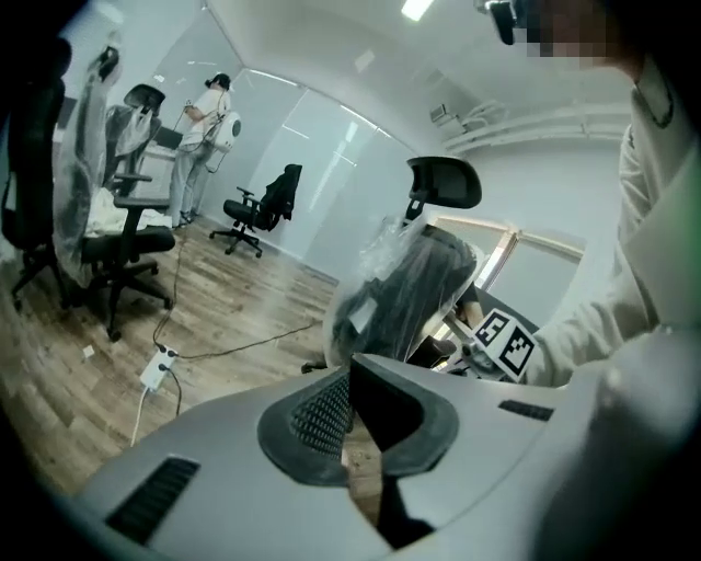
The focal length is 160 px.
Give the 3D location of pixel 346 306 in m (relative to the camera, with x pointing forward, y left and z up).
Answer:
(0.799, 0.025, -0.141)

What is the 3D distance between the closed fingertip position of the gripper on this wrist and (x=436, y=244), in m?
0.50

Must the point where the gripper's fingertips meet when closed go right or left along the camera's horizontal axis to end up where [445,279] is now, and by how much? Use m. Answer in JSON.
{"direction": "right", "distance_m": 0.284}

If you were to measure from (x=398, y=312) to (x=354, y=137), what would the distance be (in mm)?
2421

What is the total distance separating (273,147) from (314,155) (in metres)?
0.58

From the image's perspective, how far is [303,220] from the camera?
220.1cm

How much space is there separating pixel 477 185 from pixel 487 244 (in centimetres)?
156.6

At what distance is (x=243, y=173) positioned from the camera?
179.4 cm

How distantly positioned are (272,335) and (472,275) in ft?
3.76

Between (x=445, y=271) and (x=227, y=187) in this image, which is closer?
(x=445, y=271)

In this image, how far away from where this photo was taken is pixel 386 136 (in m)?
1.91

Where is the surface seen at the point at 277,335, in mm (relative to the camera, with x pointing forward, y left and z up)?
(1046, 510, -403)

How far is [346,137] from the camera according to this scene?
185.1cm

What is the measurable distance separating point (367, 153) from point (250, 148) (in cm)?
161.4

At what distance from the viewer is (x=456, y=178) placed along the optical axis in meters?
0.43

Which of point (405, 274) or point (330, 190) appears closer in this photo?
point (405, 274)

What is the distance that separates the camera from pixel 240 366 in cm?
71.0

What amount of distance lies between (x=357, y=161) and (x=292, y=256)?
5.417ft

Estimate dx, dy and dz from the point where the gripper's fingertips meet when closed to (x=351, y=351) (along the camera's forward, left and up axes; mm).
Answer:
(594, 11, -278)

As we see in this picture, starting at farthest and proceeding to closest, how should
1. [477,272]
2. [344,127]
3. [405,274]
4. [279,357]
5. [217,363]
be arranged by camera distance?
[344,127] > [279,357] > [217,363] > [405,274] > [477,272]

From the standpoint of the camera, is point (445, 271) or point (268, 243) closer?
point (445, 271)

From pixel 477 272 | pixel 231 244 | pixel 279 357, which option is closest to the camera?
pixel 477 272

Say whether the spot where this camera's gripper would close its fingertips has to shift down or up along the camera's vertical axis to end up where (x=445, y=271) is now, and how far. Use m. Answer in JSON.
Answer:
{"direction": "up", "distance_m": 0.073}

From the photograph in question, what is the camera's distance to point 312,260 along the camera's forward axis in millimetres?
2442

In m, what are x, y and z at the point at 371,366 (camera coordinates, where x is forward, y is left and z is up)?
(0.085, -0.011, -0.050)

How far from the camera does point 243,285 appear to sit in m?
1.28

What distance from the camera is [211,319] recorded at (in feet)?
2.72
